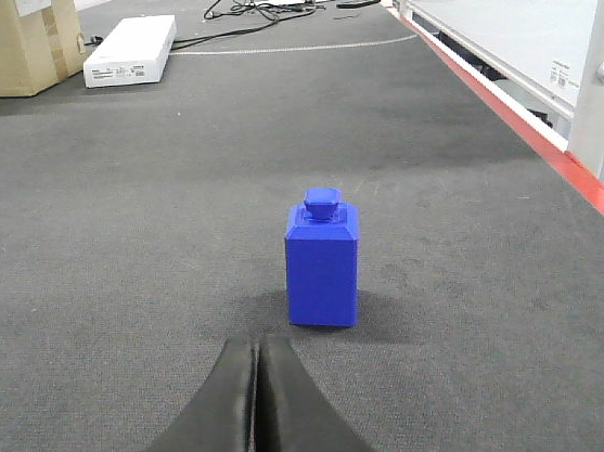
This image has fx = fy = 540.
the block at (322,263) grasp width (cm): 4.5
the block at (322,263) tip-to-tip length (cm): 9.3
